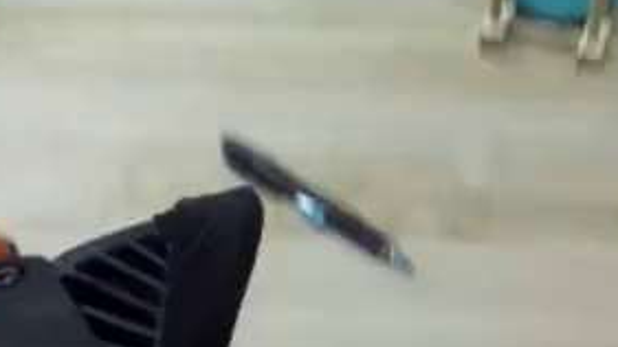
How far from the camera would you say the spot at pixel (x=586, y=236) is?
Options: 0.835 m | 0.579 m | 0.401 m
Answer: 0.401 m
How far away does the spot at pixel (x=333, y=152) sit from the point where this was shot?
Options: 2.232 m | 1.029 m | 0.474 m | 0.219 m
Answer: 0.474 m
Would you say the spot at pixel (x=414, y=308) is behind the spot at pixel (x=185, y=34), depth-wise, from the camera's view?
Options: Yes | No
Answer: No
So how far away from us is the spot at pixel (x=359, y=36) in this picture?
Options: 0.565 m | 0.953 m
Answer: 0.565 m
Guess how far the spot at pixel (x=324, y=73) is from the lens.
Options: 0.535 m | 1.046 m
Answer: 0.535 m
How far does the spot at pixel (x=333, y=152) sit from the spot at pixel (x=324, y=73)?
Options: 0.081 m | 0.053 m
Answer: 0.081 m
What is the distance between the spot at pixel (x=577, y=187) and the spot at pixel (x=359, y=36), measured point to point?
Options: 0.726 m | 0.387 m | 1.363 m | 0.206 m
Answer: 0.206 m
